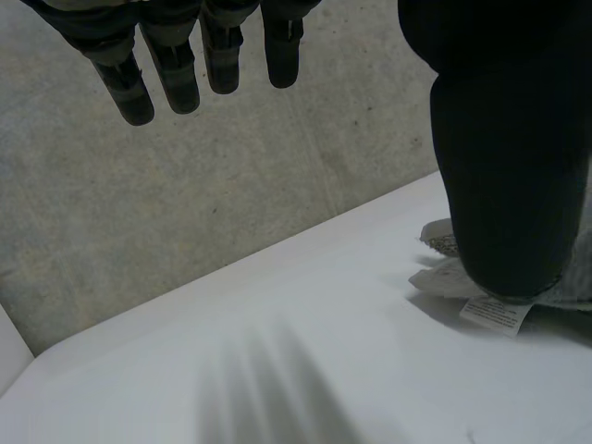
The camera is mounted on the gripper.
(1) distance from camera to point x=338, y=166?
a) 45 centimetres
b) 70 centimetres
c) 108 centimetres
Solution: b)
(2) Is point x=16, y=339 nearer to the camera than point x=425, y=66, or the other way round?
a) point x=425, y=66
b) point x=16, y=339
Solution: b)
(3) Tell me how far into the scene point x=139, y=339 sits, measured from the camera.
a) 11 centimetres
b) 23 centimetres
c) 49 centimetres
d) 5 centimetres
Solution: c)
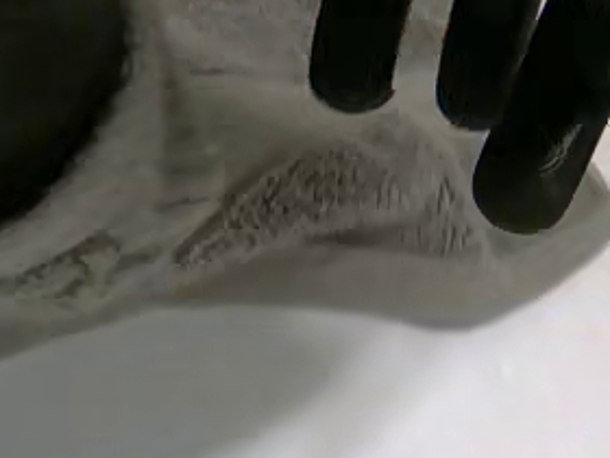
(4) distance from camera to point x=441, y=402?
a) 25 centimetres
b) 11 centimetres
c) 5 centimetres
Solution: a)
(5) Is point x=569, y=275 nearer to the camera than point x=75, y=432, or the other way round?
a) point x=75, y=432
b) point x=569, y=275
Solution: a)
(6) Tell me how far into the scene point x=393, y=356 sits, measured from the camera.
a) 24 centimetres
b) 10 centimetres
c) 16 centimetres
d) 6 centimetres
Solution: a)
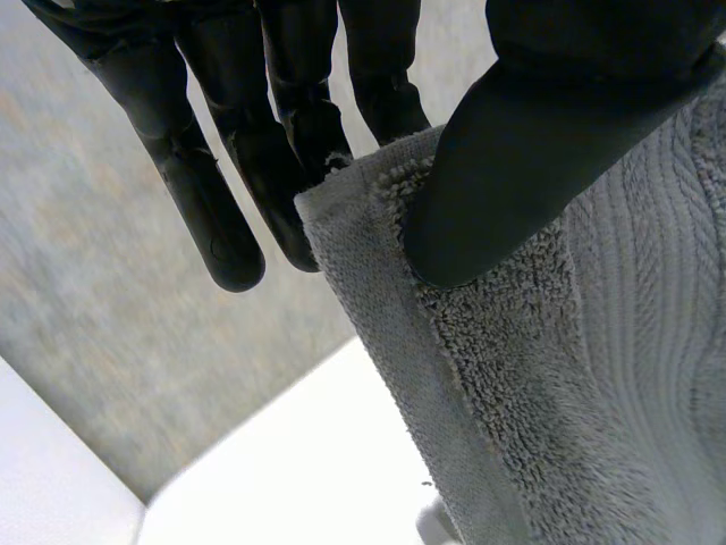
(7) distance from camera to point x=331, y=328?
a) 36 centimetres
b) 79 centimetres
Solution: b)
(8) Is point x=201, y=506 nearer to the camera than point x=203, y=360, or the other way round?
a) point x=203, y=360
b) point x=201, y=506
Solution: b)
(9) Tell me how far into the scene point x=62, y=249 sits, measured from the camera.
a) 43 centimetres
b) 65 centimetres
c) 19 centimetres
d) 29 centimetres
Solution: b)
